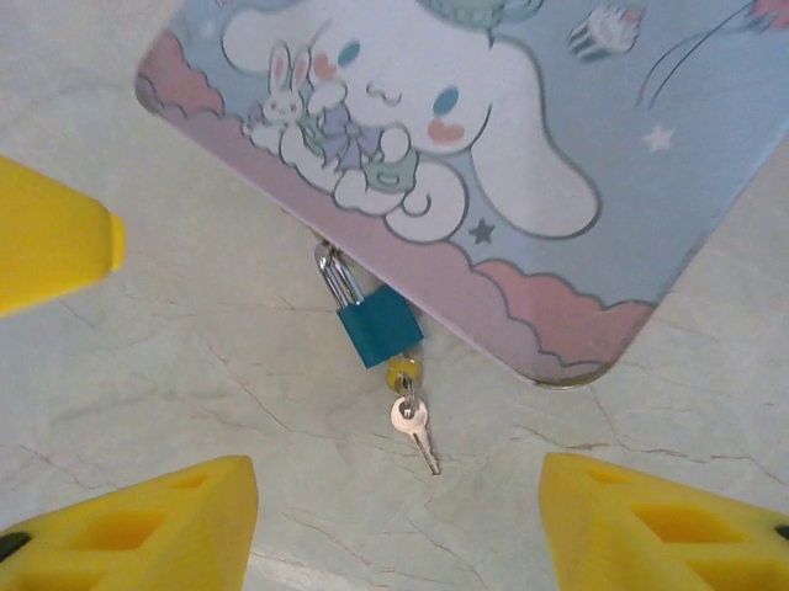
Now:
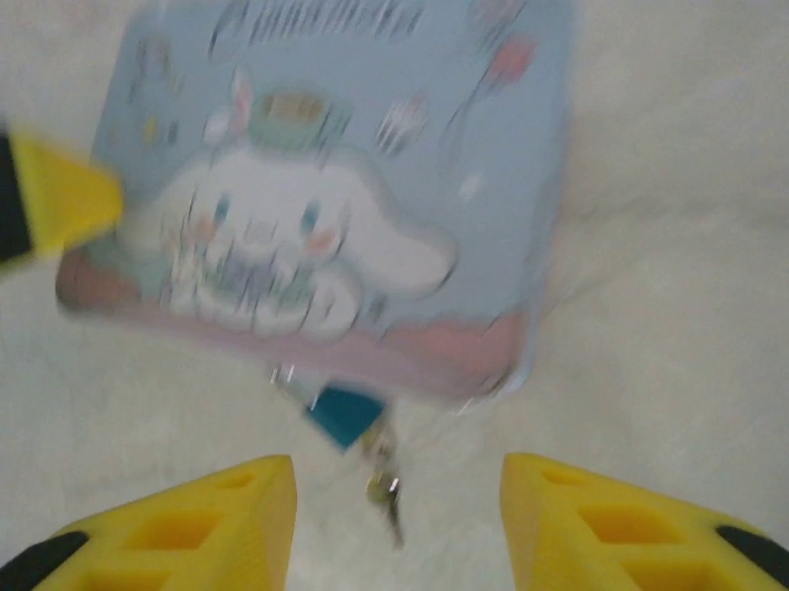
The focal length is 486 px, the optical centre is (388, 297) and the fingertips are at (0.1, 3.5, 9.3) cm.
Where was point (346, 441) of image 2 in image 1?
[370, 361]
